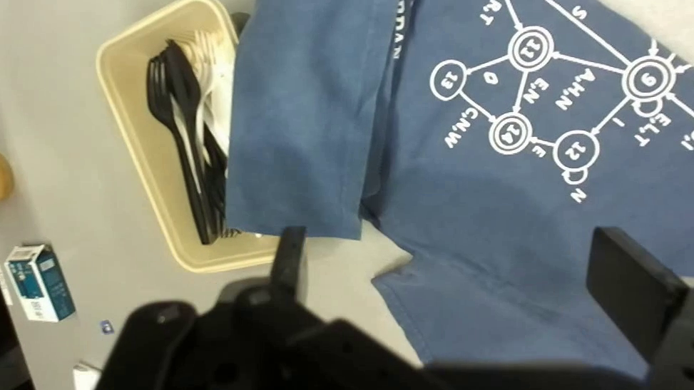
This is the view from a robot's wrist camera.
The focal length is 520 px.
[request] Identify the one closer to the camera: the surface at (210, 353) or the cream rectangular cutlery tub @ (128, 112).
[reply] the surface at (210, 353)
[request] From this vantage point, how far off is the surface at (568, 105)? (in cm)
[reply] 33.7 cm
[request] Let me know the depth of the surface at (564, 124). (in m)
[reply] 0.343 m
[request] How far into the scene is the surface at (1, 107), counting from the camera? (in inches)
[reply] 24.7 in
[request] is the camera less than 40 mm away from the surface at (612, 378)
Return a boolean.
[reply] false
